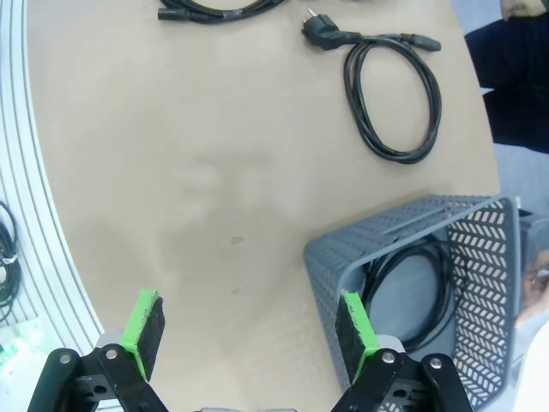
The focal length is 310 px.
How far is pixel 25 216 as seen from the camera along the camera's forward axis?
1.350 feet

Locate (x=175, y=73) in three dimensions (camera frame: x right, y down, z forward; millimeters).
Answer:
(-106, -150, 301)

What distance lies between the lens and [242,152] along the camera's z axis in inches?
12.80

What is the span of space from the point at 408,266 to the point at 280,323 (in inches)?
7.05

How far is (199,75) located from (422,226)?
0.268 m

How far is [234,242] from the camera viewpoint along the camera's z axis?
0.335 m

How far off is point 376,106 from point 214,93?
0.622 feet

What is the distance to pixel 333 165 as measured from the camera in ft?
1.134

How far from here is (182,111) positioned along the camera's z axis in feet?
1.010

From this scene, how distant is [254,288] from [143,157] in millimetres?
188

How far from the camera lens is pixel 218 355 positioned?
348 mm

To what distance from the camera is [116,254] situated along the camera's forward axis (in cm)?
31.2

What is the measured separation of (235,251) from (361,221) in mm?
150

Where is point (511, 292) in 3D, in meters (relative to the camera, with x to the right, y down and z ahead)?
(0.278, 0.093, 0.284)

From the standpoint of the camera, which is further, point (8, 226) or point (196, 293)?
point (8, 226)

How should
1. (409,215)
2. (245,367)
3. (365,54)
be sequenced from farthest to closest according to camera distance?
(245,367) → (365,54) → (409,215)

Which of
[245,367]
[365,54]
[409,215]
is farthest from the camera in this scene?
[245,367]

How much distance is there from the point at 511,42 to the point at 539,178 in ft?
5.204

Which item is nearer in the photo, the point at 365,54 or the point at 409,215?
the point at 409,215

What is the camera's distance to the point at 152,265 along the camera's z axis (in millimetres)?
321

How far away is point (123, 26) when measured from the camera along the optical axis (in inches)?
11.06

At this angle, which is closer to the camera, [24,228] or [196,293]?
[196,293]

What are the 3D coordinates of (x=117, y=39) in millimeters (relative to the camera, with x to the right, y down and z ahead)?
(-177, -195, 282)
